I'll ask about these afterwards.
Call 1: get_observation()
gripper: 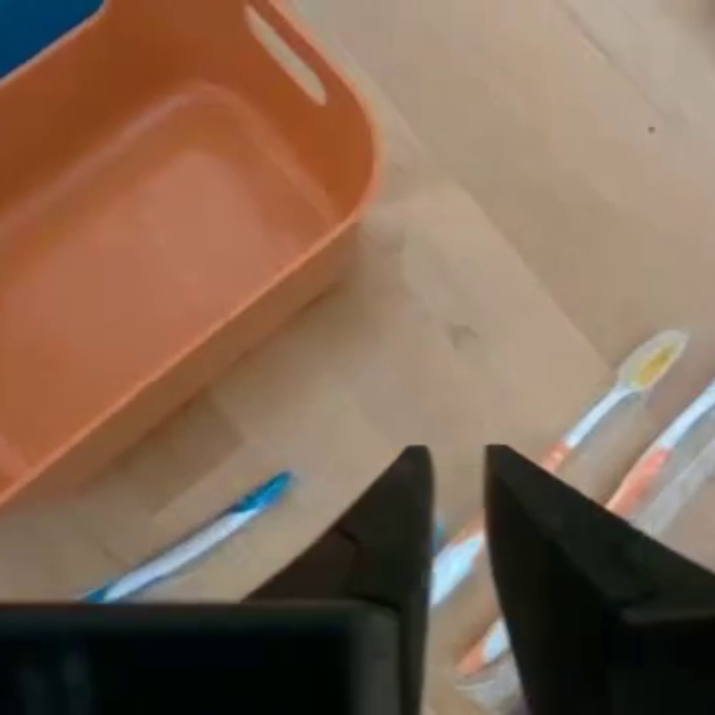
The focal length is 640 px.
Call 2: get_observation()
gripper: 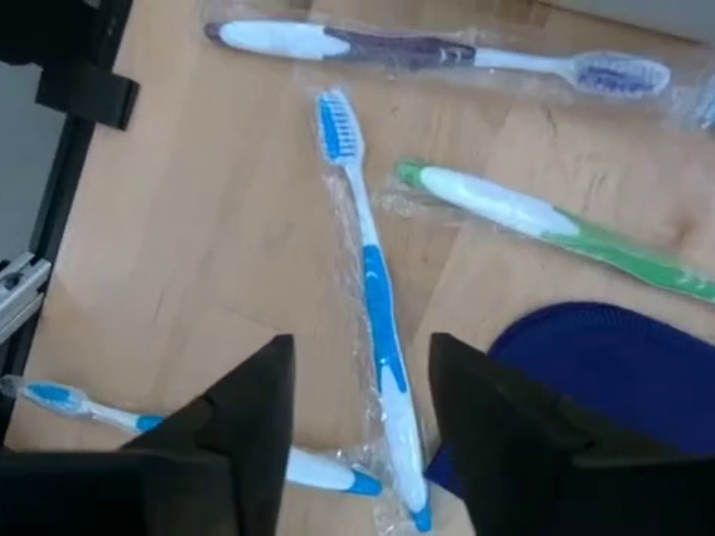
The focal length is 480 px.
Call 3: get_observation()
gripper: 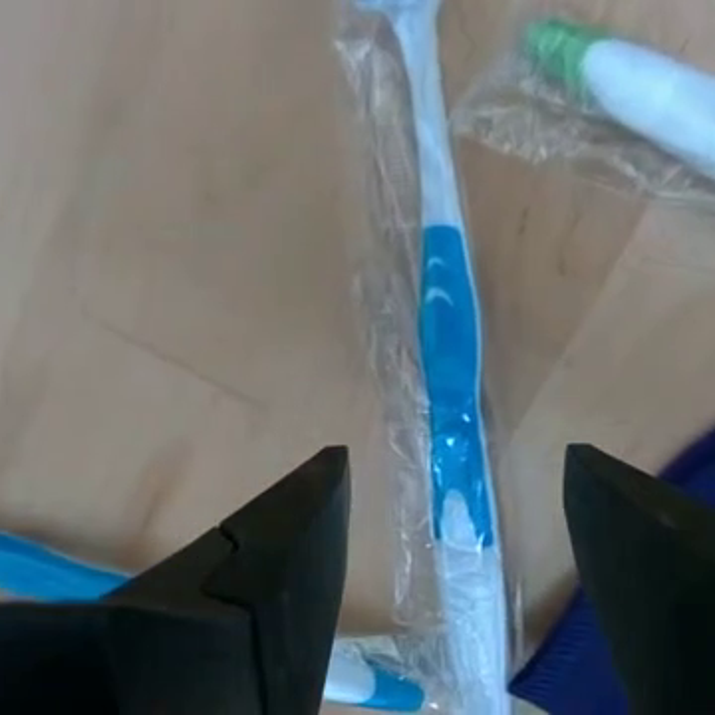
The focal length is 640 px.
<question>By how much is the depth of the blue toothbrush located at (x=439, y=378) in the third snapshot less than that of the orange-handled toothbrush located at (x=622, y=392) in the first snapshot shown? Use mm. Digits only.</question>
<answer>148</answer>
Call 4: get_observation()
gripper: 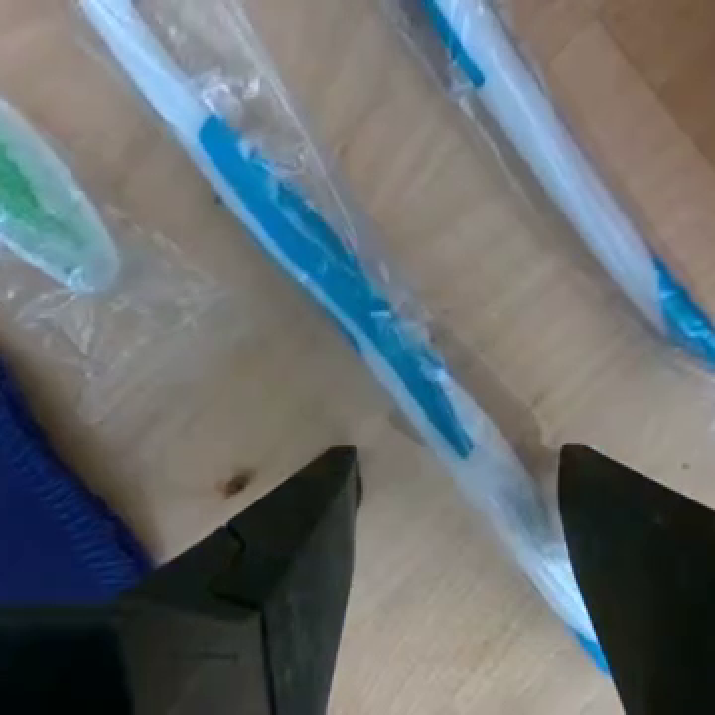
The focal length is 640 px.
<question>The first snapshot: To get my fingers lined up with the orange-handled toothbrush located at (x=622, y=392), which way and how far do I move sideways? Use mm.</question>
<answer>right: 86</answer>
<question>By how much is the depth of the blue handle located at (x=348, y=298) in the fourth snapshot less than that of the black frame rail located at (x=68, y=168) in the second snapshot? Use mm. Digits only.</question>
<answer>155</answer>
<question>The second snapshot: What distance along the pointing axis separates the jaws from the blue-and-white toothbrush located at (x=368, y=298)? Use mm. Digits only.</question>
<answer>89</answer>
